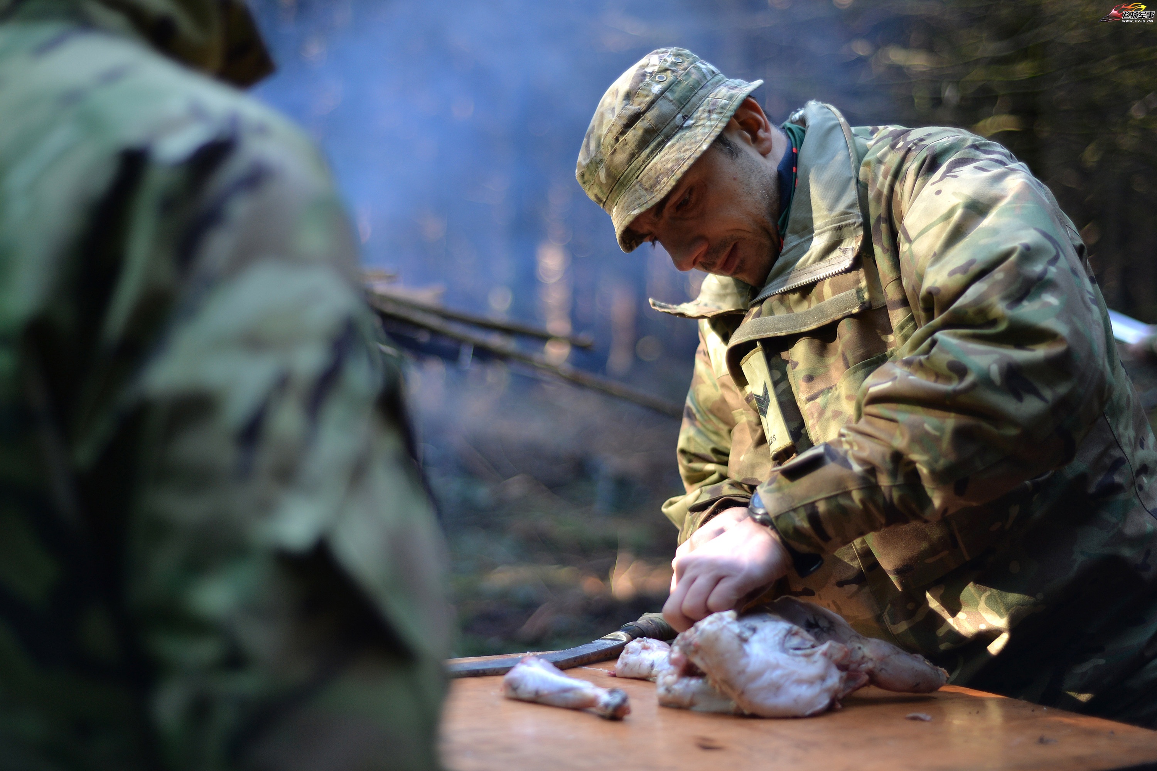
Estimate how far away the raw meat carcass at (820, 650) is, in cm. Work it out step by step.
Opposite edges: (675, 676), (947, 674)
Actual span ≈ 24.2 cm
Span in the image = √((947 - 675)² + (676 - 674)²) = 272 px
Focal length ≈ 1470 px
Depth = focal length · actual span / span in the image = 1470 · 24.2 / 272 = 130.8 cm
